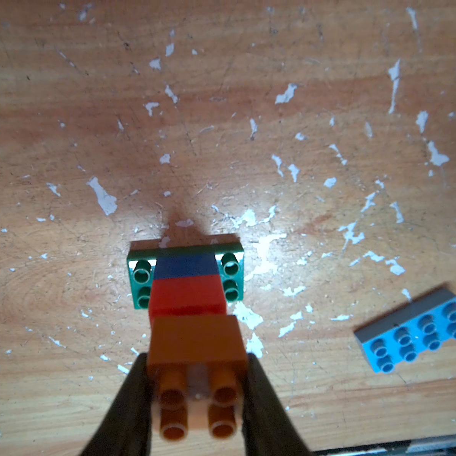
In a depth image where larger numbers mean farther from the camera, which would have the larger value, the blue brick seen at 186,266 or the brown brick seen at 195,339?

The blue brick.

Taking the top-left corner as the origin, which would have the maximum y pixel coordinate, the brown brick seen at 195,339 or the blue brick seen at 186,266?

The brown brick.

